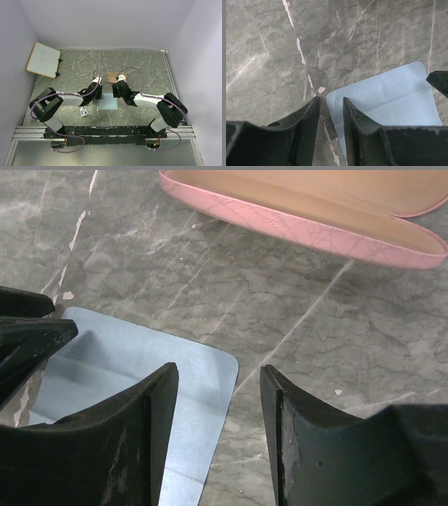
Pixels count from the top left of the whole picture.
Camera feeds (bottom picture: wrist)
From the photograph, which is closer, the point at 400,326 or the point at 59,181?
the point at 400,326

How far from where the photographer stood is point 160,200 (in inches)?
7.68

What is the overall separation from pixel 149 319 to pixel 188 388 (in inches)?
2.14

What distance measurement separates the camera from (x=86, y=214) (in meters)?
0.201

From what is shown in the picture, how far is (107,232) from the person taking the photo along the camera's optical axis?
199 mm

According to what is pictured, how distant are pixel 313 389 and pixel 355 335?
0.044m

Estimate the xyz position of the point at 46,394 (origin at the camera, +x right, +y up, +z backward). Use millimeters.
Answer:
(-135, -43, -201)

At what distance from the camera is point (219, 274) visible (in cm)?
18.9

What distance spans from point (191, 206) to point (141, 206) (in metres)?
0.071

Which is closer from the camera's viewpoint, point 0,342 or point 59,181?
point 0,342

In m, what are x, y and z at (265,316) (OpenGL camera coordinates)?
(0.024, 0.013, -0.185)

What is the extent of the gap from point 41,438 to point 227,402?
0.489ft

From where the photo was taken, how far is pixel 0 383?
0.155 m

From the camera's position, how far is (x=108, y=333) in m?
0.197

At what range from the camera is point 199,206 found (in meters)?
0.143

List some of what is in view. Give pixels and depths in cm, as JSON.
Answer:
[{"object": "tan-pink oblong case", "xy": [294, 223], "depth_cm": 13.4}]

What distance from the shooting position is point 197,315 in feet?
0.624

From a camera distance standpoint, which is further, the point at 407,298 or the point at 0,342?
the point at 407,298
